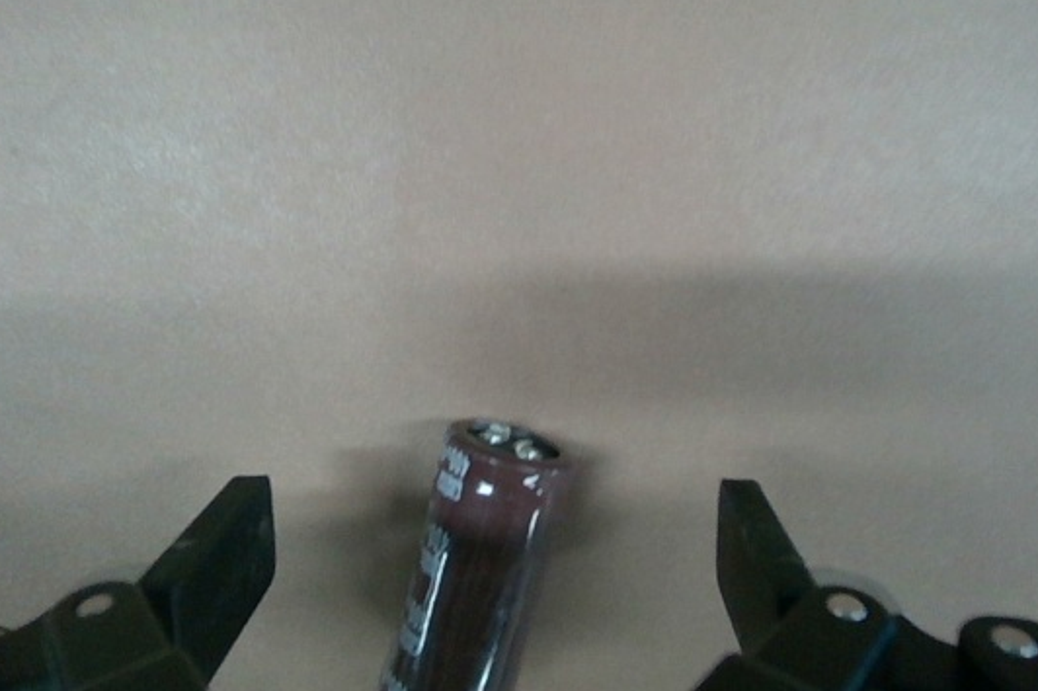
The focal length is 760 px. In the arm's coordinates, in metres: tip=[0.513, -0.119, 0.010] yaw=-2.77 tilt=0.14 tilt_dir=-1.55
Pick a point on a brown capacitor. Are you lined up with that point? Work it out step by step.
Brown capacitor: pixel (504, 479)
Where the gripper would land: (495, 520)
Offset right in the picture ~ 0.002 m
Offset up in the picture ~ 0.011 m
Picture right, in the arm's axes = (cos(yaw), sin(yaw)) = (cos(-2.77), sin(-2.77)) = (-0.932, -0.363)
Picture up, in the arm's axes = (-sin(yaw), cos(yaw)) = (0.363, -0.932)
Move = offset right * picture right + offset up * picture up = 0.002 * (-0.932, -0.363) + 0.011 * (0.363, -0.932) = (0.002, -0.011) m
Goal = tip + move = (0.513, -0.119) + (0.002, -0.011) = (0.515, -0.130) m
Distance to move = sqrt(0.002**2 + (-0.011)**2) = 0.011 m
Lined up (within 0.02 m)? 0.011 < 0.02, so yes
